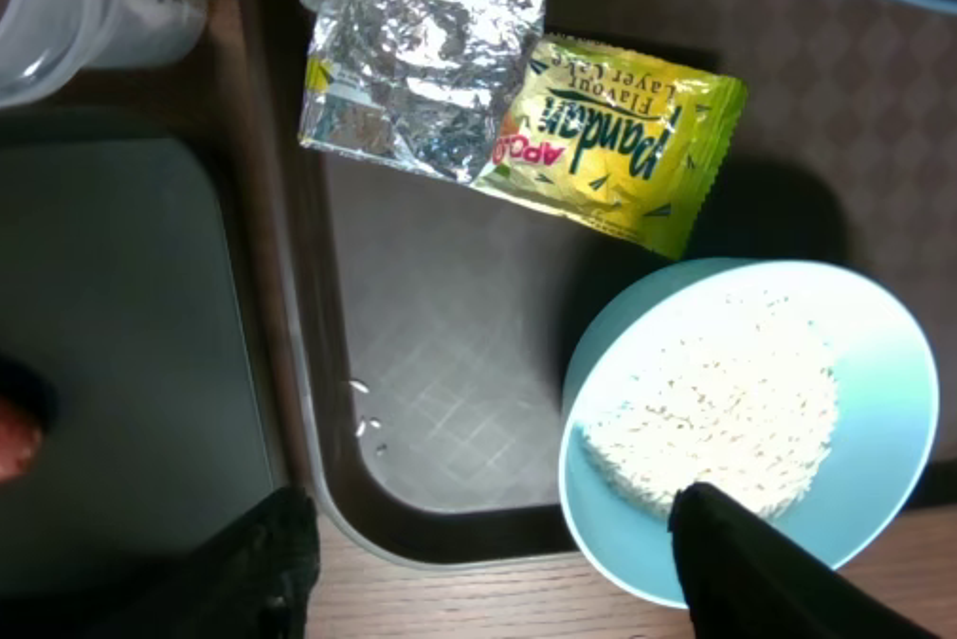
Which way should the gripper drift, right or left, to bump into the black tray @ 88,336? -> Left.
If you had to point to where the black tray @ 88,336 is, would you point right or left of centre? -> Left.
